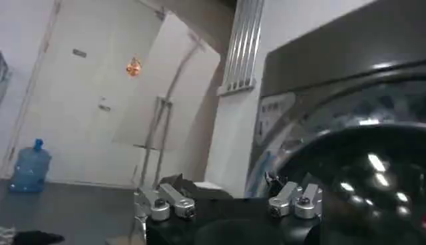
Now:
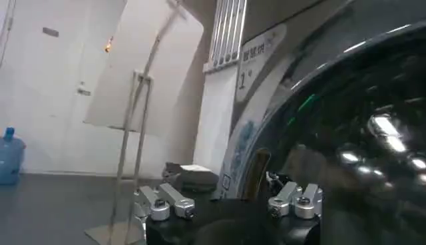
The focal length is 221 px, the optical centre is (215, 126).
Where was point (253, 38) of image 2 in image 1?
[269, 95]
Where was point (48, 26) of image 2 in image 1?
[78, 48]
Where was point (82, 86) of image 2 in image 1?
[103, 102]
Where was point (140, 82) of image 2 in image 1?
[162, 106]
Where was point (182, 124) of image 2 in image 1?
[194, 140]
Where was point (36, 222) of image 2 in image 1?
[63, 229]
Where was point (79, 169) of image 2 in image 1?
[96, 180]
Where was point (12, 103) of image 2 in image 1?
[41, 117]
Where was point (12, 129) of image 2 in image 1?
[41, 141]
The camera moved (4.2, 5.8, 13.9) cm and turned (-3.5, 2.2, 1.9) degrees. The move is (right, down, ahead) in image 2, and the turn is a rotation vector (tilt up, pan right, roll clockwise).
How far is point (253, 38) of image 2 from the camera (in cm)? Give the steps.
In image 1: (269, 95)
Lens distortion: small
With the camera's turn undone = (269, 95) rotated by (3.5, -2.2, -1.9) degrees = (259, 80)
Disparity in y = 80 - 38 = 42 px
Pixels from centre = 80 - 126 = -46 px
Depth = (focal length * move down - pixels from centre * move ahead) / disparity = (221 * 5.8 - (-46) * 13.9) / 42 = (1281.8 - (-639.4)) / 42 = 1921.2 / 42 = 45.7 cm
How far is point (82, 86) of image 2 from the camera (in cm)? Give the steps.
In image 1: (103, 102)
Lens distortion: small
With the camera's turn undone = (103, 102) rotated by (3.5, -2.2, -1.9) degrees = (90, 92)
Disparity in x = 90 - 82 = 8 px, too small to triangulate
Depth by eye: about 283.9 cm
